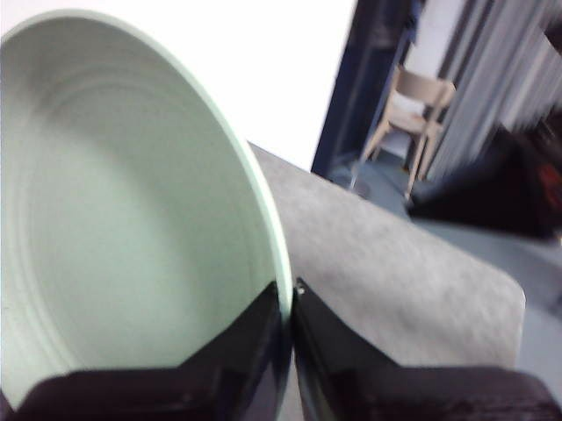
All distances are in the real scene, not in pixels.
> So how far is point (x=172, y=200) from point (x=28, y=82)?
2.9 inches
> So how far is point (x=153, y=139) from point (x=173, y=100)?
0.8 inches
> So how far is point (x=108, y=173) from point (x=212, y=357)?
4.6 inches
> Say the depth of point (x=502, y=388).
2.1 inches
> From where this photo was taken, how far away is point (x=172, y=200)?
6.3 inches
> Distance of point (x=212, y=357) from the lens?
3.3 inches
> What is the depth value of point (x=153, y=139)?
6.1 inches
